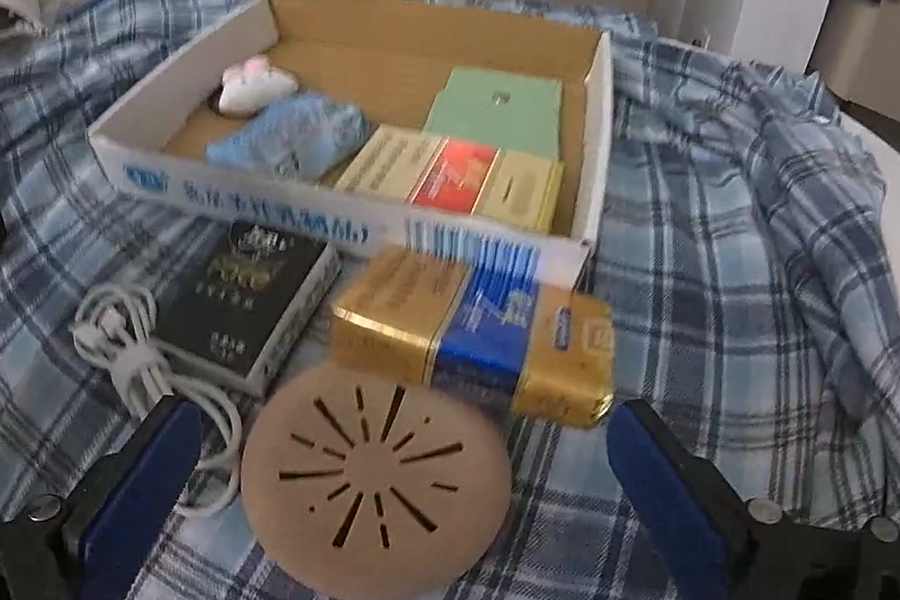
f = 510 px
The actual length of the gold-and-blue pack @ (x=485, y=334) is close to 8.5 cm.
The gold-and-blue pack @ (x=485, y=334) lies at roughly 14.6 cm from the camera.
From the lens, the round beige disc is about 13.3 cm away.
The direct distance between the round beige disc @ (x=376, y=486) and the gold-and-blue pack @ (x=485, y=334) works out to 5.4 cm.
